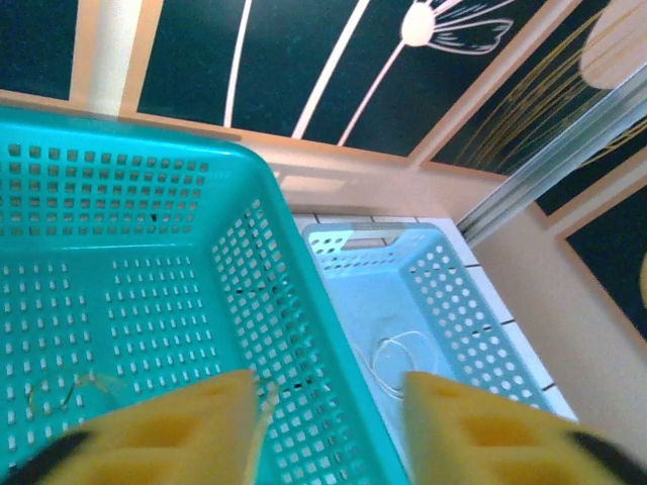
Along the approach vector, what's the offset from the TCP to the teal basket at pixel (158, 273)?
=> 9.1 in
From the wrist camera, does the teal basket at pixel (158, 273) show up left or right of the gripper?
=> left
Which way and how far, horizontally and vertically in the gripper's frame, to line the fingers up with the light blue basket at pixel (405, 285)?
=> right by 4.1 in, then down by 8.0 in
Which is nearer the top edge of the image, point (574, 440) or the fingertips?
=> the fingertips
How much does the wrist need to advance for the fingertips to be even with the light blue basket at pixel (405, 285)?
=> 14.5 in
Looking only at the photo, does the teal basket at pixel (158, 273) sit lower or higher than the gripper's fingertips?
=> higher
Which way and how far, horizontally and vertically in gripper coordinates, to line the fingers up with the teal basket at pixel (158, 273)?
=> left by 5.7 in, then down by 4.1 in
